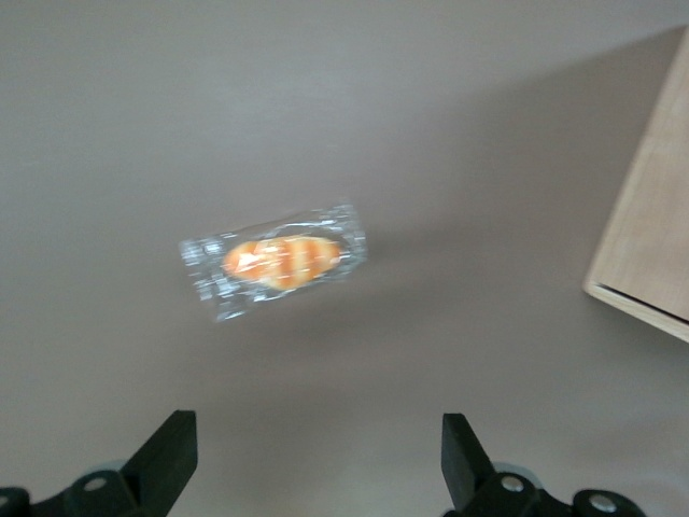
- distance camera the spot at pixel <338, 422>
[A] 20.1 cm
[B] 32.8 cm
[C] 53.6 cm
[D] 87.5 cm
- [C]
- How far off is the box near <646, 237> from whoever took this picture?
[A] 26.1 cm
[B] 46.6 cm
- [B]
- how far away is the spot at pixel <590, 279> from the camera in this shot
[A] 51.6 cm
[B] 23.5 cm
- [A]
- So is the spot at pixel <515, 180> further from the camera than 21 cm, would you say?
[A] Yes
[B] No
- [A]
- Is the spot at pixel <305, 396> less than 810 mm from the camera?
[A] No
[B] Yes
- [B]
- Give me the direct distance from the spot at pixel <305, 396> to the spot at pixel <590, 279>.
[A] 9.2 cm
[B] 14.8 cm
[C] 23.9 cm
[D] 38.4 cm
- [D]
